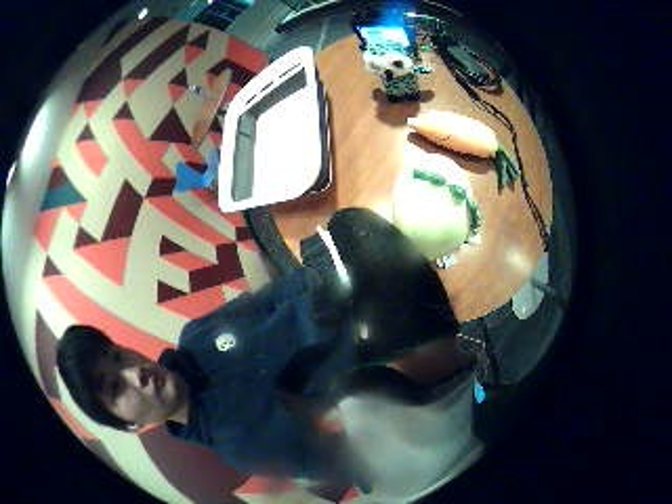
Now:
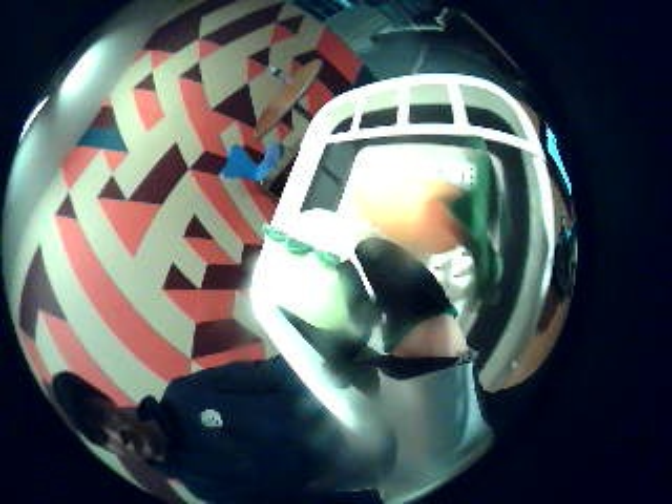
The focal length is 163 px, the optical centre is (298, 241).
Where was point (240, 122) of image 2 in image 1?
[176, 143]
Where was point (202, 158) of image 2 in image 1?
[153, 185]
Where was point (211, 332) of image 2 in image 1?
hidden
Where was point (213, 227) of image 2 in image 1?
[182, 240]
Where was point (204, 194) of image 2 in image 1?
[165, 215]
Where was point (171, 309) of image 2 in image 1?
[170, 317]
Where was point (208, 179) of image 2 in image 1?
[164, 201]
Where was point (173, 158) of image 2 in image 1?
[128, 193]
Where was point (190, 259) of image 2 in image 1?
[172, 272]
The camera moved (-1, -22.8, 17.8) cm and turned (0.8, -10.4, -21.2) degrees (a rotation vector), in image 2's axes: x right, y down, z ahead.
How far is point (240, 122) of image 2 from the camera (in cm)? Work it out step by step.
Same point in image 1: (176, 143)
Lens distortion: too large to triangulate
Estimated depth ≈ 158.0 cm
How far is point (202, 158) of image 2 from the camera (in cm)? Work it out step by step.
Same point in image 1: (153, 185)
Lens distortion: too large to triangulate
Estimated depth ≈ 146.7 cm
